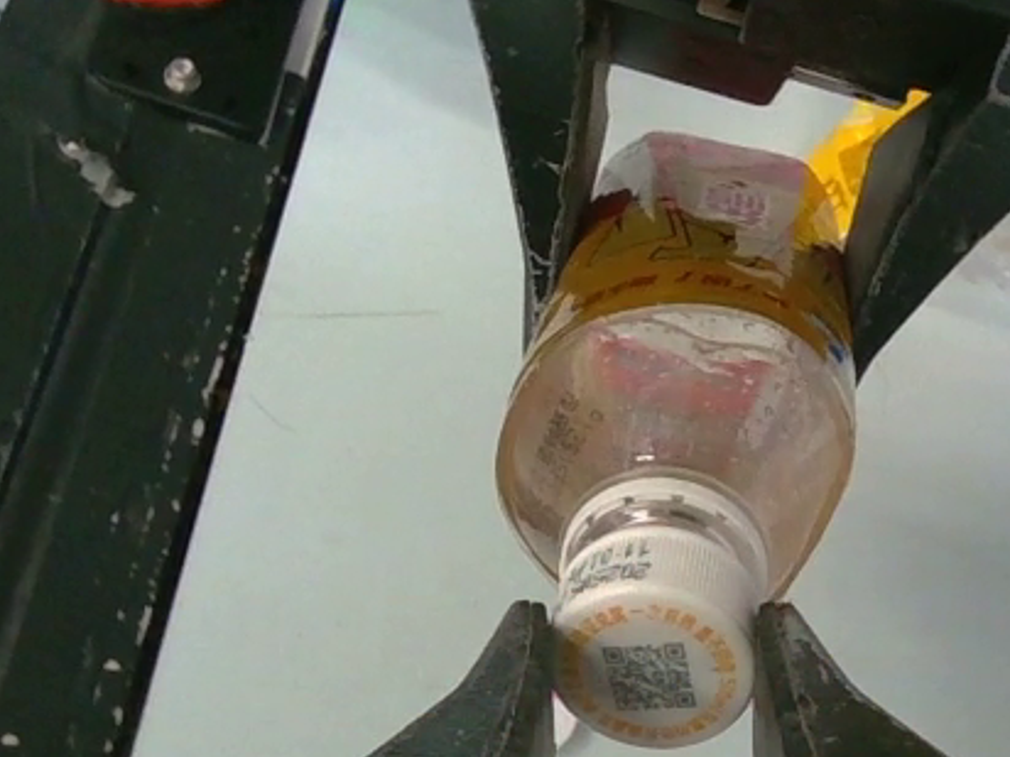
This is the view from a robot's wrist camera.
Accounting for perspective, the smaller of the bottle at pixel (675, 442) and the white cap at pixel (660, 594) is the white cap.
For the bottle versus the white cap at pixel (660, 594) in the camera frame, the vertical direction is up.
